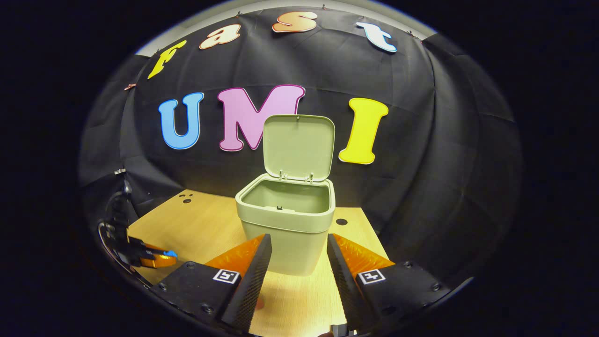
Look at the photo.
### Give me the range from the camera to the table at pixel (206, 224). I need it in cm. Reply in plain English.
The depth is 53.6 centimeters.

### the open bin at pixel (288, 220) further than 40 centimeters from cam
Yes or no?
no

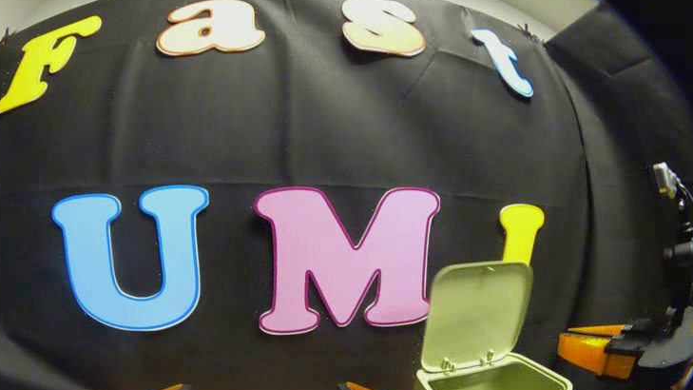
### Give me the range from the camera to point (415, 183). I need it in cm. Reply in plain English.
The depth is 60.5 centimeters.

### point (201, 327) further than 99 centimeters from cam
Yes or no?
no

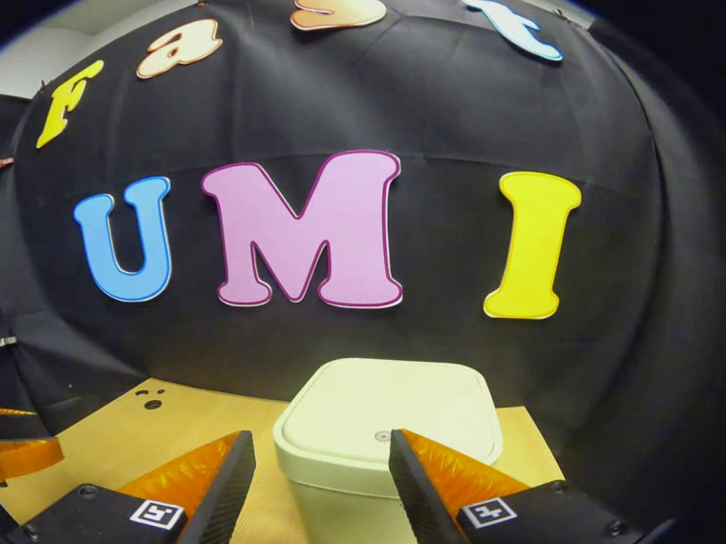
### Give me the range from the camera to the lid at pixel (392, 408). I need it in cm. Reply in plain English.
The depth is 26.4 centimeters.

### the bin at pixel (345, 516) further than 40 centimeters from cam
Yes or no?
no

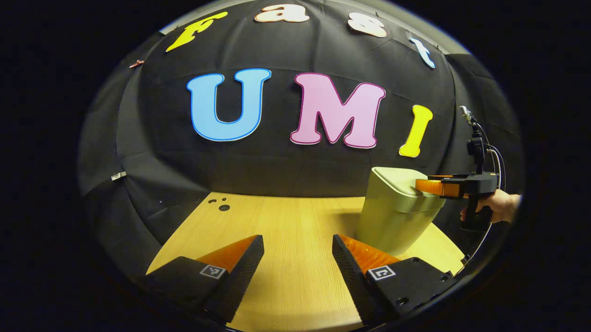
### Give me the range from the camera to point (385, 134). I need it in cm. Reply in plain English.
The depth is 54.3 centimeters.

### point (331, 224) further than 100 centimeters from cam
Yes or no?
no

